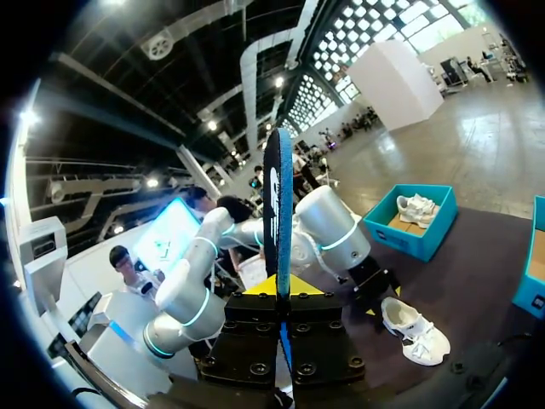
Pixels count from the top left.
### The spot at pixel (185, 183) — depth (m)? Just the number.
6.53

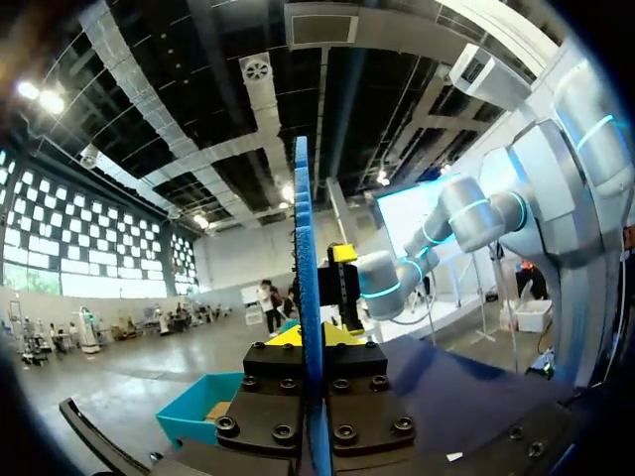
### The spot at pixel (172, 95) — depth (m)? Just the number.
2.64

